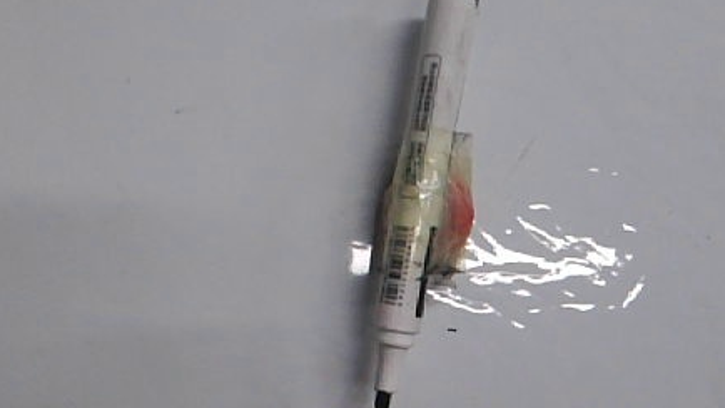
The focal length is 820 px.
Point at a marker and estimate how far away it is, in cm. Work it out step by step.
Position in the image: (420, 181)
Edge pixels: (392, 185), (446, 194)
Size in pixels = sqrt((446 - 392)^2 + (194 - 185)^2) = 55 px
Real size ≈ 1.7 cm
Depth = focal length * real size / size in pixels = 820 * 1.7 / 55 = 25.3 cm
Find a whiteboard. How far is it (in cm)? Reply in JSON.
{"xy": [129, 82], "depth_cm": 25.7}
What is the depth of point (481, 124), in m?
0.27
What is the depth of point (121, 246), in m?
0.26
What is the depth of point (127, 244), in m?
0.26
